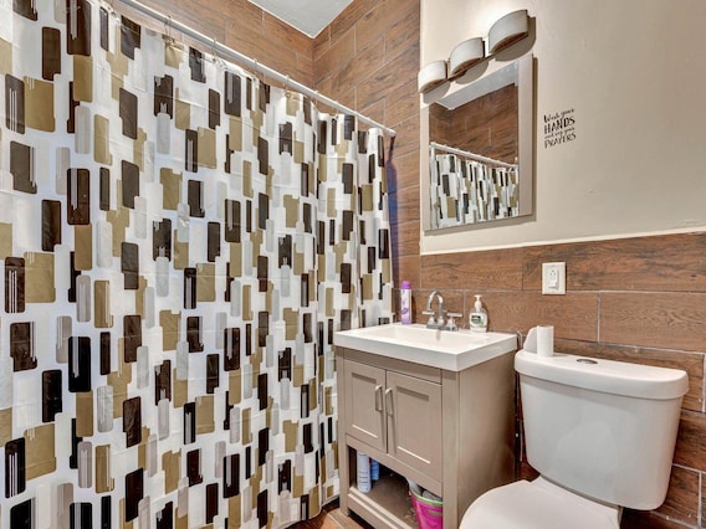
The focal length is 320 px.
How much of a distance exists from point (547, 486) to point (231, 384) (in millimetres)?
1123

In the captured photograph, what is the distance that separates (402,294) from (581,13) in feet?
4.28

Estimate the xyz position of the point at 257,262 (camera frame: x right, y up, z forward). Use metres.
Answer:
(-0.39, 0.01, 1.29)

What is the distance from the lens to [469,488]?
1.12 meters

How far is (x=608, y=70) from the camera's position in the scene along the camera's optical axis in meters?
1.13

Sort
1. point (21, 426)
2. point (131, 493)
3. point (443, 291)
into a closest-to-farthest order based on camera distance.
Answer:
1. point (21, 426)
2. point (131, 493)
3. point (443, 291)

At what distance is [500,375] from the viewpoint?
1262 millimetres

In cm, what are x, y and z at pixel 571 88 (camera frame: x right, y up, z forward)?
(79, 64, 121)

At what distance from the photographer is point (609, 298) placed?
1.12 m

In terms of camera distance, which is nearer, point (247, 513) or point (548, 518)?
point (548, 518)

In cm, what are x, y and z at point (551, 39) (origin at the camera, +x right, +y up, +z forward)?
(74, 85, 125)

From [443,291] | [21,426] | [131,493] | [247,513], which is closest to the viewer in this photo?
[21,426]

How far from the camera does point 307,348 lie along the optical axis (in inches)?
57.2

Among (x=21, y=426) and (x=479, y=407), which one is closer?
(x=21, y=426)

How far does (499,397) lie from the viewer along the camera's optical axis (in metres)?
1.25

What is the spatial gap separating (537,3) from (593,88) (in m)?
0.44

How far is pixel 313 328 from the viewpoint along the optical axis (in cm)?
148

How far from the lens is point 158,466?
1.04m

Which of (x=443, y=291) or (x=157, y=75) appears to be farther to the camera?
(x=443, y=291)

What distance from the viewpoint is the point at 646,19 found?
41.4 inches

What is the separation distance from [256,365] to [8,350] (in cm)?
73

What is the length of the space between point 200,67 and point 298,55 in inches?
53.2

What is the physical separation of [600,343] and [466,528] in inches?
29.1
